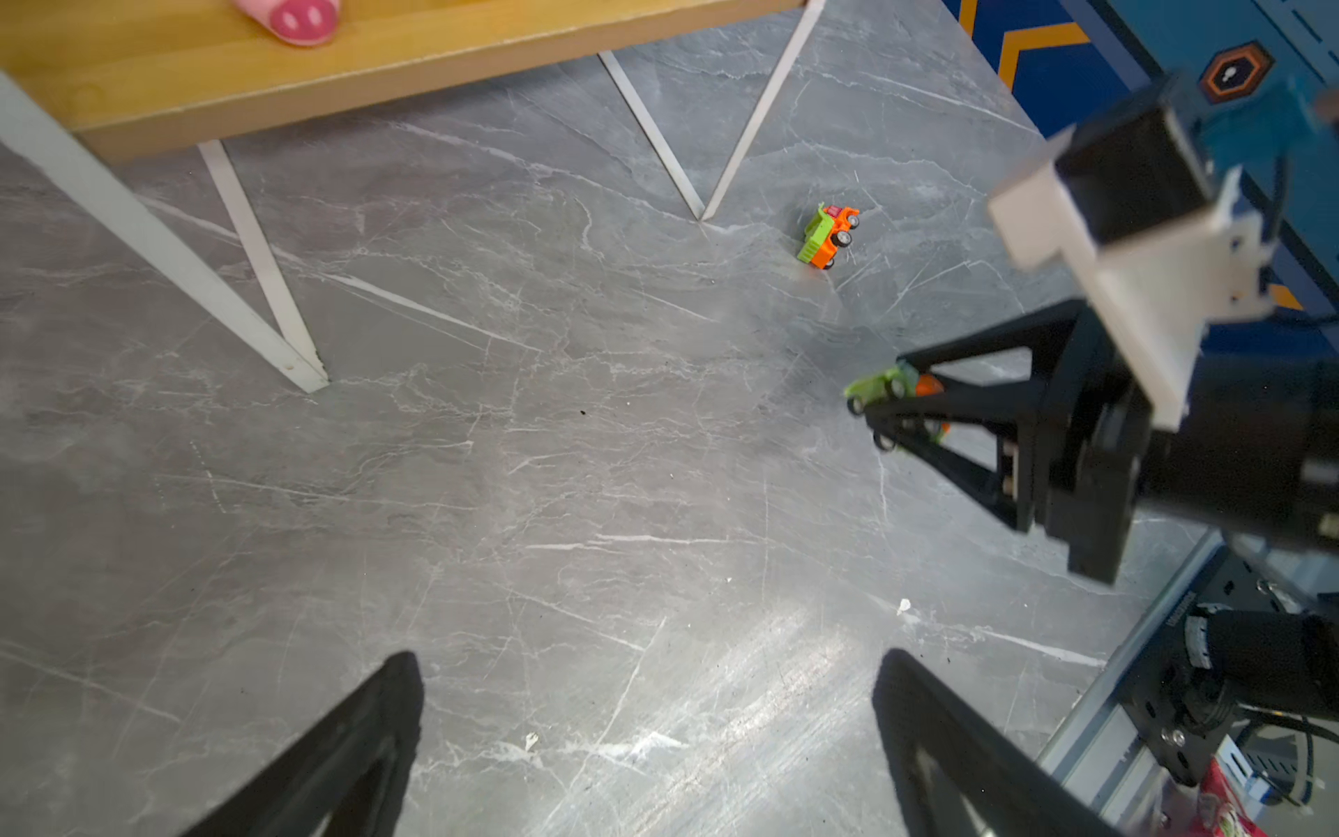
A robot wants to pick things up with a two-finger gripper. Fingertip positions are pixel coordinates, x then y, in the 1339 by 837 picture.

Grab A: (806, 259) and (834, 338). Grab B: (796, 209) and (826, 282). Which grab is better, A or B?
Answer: B

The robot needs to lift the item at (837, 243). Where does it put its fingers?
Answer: [[793, 227], [847, 257]]

